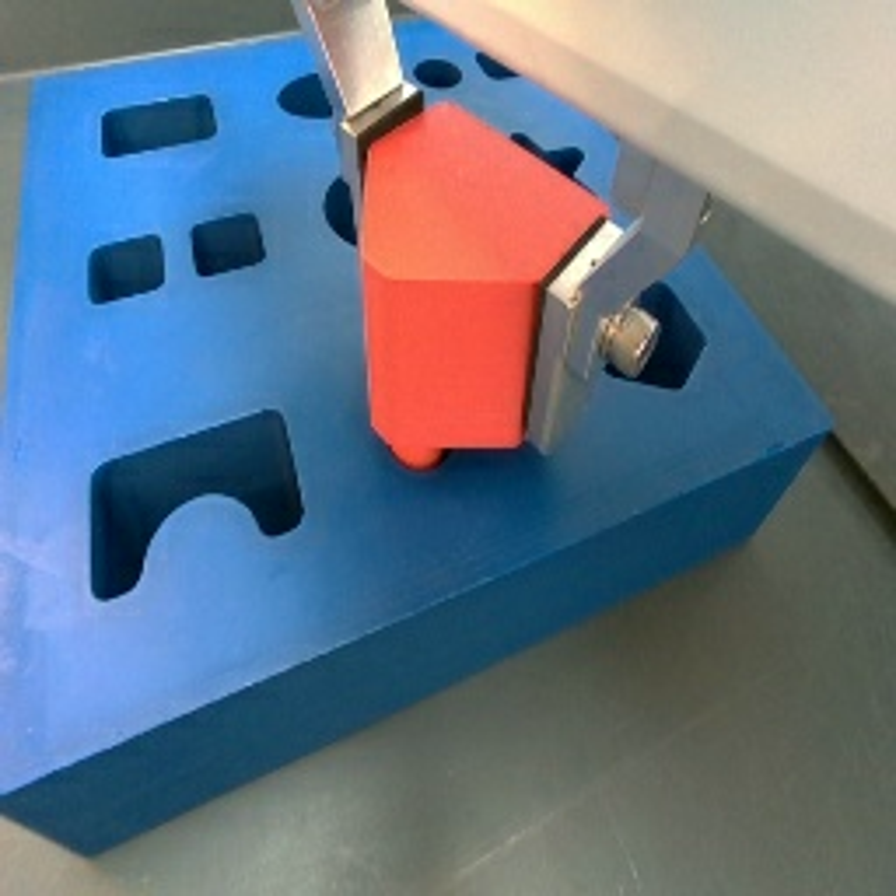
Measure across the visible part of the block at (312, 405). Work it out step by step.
Actual span ≈ 23.5 cm
Edges: (146, 63), (446, 680)
Span in pixels = √((446 - 146)² + (680 - 63)²) = 686 px
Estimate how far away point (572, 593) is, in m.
0.161
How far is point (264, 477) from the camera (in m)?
0.168
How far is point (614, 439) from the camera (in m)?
0.156
